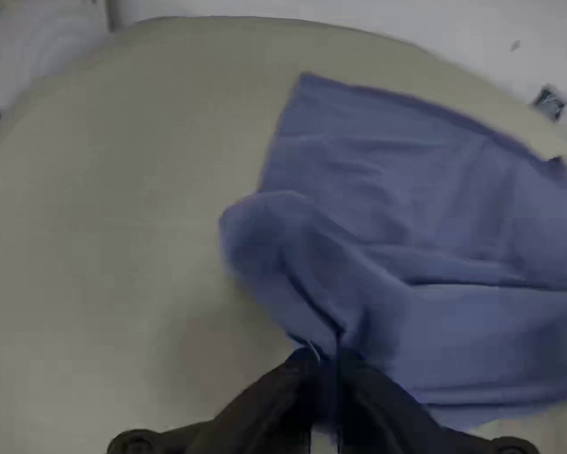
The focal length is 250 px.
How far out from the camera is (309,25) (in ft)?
2.03

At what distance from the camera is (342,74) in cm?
33.3

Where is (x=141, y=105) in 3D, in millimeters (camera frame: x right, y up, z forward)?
(-176, 147, 257)

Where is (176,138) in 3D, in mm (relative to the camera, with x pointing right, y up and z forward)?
(-101, 81, 214)

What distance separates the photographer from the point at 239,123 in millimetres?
229

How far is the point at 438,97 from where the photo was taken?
34.1 cm

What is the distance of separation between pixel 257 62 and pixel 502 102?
2.154 feet

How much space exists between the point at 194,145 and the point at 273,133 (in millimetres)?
70

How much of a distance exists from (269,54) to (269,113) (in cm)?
21.7

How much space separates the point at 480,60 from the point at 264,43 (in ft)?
2.63

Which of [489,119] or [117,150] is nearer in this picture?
[117,150]

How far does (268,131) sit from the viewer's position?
223mm

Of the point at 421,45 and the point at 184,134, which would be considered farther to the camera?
the point at 421,45

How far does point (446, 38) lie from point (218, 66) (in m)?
0.81

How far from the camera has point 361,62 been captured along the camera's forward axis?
1.279 feet

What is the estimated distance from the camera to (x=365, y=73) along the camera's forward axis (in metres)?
0.35

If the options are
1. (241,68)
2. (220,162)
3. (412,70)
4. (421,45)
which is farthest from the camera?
(421,45)

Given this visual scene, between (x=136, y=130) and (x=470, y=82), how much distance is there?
2.550ft

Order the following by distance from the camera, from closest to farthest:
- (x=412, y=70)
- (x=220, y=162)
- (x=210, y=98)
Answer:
(x=220, y=162)
(x=210, y=98)
(x=412, y=70)

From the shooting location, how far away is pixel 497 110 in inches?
15.42

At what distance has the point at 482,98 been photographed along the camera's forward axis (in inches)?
16.53

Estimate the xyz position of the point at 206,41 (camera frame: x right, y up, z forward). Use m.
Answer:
(-0.180, 0.393, 0.435)

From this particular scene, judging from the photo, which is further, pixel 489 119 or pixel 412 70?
pixel 412 70
